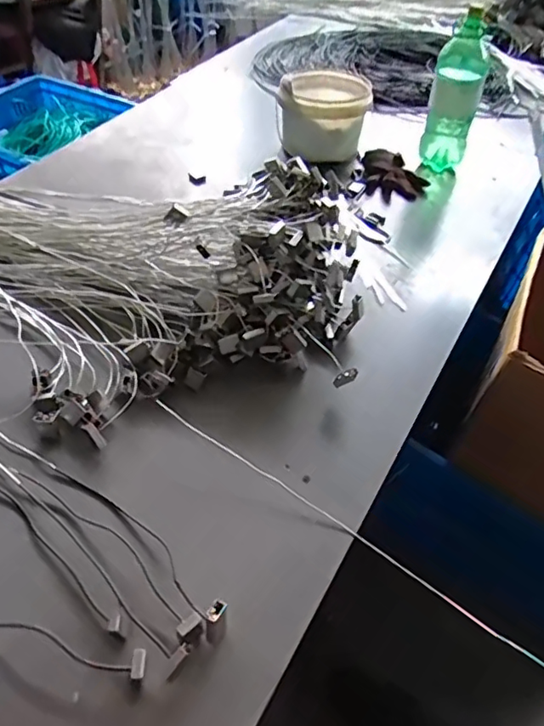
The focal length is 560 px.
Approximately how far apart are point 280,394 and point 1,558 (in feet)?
1.398

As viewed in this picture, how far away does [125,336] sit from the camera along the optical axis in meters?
0.897

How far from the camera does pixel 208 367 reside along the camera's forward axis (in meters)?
0.829

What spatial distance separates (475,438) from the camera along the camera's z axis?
1064mm

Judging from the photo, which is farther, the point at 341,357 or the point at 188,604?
the point at 341,357

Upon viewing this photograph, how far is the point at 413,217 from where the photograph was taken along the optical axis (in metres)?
1.195

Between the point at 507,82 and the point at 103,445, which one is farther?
the point at 507,82

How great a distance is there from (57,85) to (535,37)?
1.655 metres

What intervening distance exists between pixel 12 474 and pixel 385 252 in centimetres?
76.0

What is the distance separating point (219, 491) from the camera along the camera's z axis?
0.696m

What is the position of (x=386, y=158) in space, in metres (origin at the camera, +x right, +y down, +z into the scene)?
(0.263, -0.470, 1.295)

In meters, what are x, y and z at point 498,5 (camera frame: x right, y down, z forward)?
(0.811, -1.279, 2.015)

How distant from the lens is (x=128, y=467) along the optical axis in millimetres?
720

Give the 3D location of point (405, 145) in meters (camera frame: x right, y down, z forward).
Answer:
(0.354, -0.577, 1.496)

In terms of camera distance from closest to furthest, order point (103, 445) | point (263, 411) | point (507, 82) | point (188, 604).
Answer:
1. point (188, 604)
2. point (103, 445)
3. point (263, 411)
4. point (507, 82)

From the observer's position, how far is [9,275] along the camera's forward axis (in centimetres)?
97.8

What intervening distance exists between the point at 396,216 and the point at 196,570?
0.853 m

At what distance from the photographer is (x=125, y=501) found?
685 mm

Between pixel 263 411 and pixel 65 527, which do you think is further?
pixel 263 411

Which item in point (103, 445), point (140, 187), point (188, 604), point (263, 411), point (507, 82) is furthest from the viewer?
point (507, 82)

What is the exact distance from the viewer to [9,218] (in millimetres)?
1097

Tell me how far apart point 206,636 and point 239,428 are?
0.327m

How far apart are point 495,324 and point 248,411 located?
90.9cm
